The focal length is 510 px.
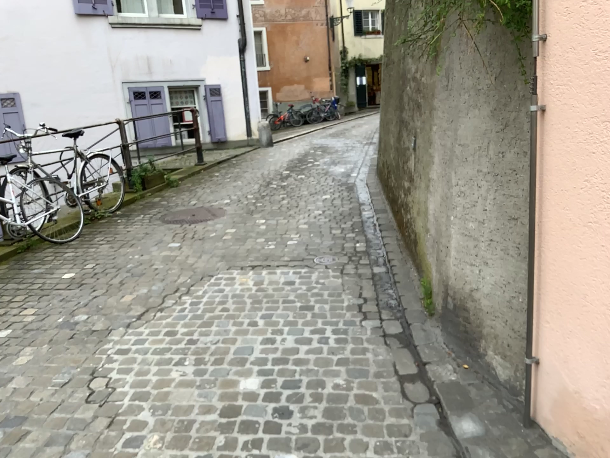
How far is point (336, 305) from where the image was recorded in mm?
3264

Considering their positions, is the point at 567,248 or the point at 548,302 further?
the point at 548,302

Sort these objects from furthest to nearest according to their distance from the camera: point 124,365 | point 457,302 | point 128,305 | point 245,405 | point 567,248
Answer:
point 128,305, point 124,365, point 457,302, point 245,405, point 567,248

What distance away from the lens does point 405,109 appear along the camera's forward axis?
3998 mm

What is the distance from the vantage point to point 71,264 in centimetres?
436

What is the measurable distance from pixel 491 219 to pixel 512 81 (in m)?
0.57

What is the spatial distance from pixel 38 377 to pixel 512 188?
2454 millimetres

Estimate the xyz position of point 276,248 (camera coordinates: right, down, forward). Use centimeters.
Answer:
(-20, 16, 443)

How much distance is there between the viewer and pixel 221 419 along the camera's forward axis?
2.20 m

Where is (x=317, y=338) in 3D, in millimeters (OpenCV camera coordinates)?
(96, 610, 2852)

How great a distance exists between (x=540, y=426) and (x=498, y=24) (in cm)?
159

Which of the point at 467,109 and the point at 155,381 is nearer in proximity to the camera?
the point at 467,109

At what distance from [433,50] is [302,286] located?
1995 mm

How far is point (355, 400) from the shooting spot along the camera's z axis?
7.52ft

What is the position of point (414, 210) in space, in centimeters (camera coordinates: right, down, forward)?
(80, -13, 358)

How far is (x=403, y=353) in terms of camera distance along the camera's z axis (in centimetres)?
264

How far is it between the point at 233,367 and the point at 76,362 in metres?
0.87

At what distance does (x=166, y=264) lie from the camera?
419 cm

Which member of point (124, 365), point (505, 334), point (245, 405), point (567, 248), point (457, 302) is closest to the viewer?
point (567, 248)

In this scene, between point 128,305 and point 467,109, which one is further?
point 128,305

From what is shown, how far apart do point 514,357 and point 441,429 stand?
16.5 inches

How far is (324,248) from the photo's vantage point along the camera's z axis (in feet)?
14.3

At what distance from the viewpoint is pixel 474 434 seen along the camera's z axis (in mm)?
1980
